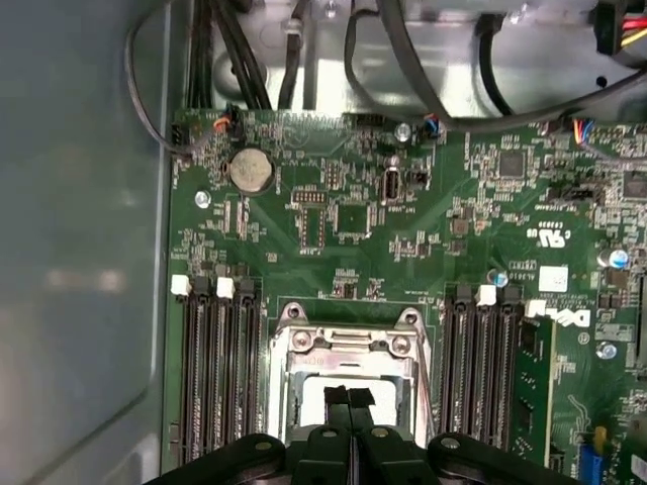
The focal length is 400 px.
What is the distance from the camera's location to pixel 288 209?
0.192 metres

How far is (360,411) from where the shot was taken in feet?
0.440

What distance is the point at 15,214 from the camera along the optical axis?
104mm

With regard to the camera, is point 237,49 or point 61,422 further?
point 237,49

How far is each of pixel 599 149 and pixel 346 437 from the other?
17.6 cm

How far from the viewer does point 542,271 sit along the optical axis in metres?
0.188

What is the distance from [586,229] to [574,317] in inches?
1.65

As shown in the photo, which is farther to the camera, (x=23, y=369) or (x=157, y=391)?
(x=157, y=391)

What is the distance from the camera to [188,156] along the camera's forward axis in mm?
192

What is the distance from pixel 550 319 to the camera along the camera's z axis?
0.515 ft

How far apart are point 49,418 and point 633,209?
0.249 meters

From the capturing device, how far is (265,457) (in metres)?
0.100

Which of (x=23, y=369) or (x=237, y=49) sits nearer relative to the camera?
(x=23, y=369)

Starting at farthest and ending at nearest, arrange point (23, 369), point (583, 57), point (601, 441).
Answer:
point (583, 57)
point (601, 441)
point (23, 369)

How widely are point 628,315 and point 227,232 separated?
0.194 m

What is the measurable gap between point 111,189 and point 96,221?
0.050 ft

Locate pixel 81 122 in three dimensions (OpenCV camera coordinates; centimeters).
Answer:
(-7.9, -4.1, 12.9)

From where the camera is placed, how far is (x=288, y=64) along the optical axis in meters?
0.205

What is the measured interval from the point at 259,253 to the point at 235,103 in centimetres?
8.1

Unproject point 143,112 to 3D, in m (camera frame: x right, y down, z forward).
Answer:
(-0.072, -0.054, 0.158)

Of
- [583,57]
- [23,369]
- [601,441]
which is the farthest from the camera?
[583,57]

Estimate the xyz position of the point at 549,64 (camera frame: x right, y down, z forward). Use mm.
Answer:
(114, -93, 200)

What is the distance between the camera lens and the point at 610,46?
0.511 feet
